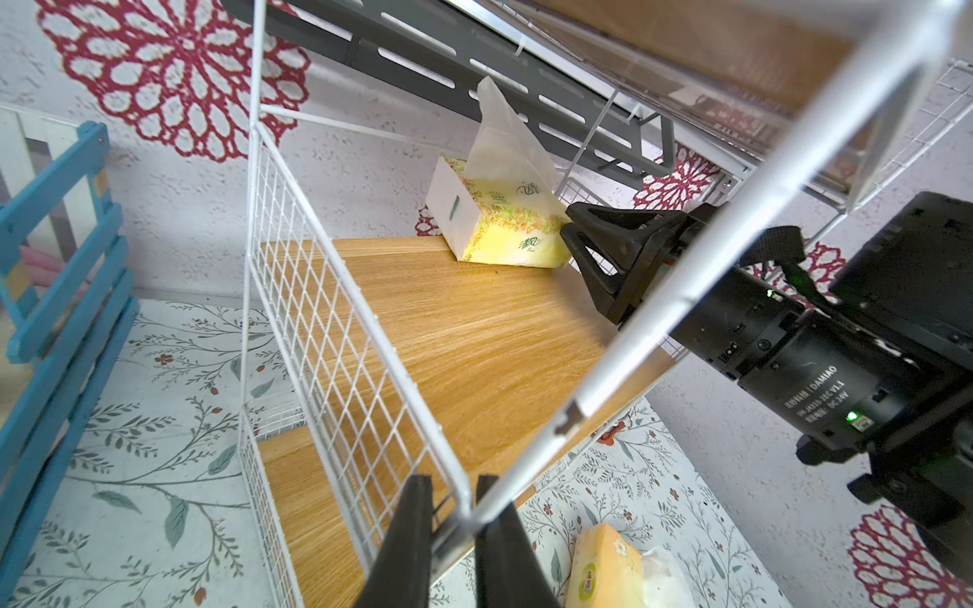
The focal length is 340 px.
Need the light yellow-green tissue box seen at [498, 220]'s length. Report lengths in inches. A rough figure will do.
5 inches.

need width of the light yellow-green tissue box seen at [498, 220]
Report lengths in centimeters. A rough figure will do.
6 centimeters.

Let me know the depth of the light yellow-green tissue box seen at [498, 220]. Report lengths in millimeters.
243 millimeters.

